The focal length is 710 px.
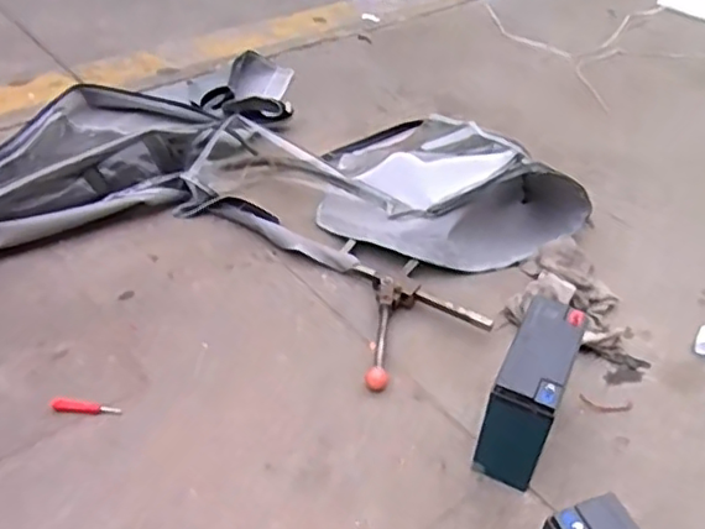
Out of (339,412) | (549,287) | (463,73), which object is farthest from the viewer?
(463,73)

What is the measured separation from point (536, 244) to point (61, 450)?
0.82 m

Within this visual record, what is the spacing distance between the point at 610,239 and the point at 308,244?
0.56 m

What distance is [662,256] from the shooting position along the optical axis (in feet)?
4.19

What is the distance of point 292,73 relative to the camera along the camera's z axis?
1.72 metres

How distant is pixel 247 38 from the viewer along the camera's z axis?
182.8 centimetres

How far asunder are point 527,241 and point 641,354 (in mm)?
278

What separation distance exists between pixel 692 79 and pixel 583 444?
1.25 metres

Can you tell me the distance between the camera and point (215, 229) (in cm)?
124.9

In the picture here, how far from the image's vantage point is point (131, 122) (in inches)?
58.17

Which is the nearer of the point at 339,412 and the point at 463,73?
the point at 339,412

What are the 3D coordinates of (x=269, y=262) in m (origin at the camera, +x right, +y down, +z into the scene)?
(-0.141, -0.003, 1.200)

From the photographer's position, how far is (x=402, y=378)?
102.8cm

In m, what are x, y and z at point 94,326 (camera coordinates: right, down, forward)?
(-0.384, 0.093, 1.056)

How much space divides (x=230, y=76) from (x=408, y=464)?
1.03m

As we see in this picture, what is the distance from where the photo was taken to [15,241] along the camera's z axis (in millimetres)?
1143

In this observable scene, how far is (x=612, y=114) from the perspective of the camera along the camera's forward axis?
1654 mm

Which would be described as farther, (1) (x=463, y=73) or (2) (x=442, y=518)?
(1) (x=463, y=73)

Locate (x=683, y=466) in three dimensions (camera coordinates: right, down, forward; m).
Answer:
(0.440, 0.269, 0.943)

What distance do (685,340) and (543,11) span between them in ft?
4.34

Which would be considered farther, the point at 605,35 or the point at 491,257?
the point at 605,35

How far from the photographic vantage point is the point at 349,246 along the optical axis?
1.22 metres

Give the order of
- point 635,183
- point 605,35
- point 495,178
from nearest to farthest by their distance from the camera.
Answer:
point 495,178 → point 635,183 → point 605,35
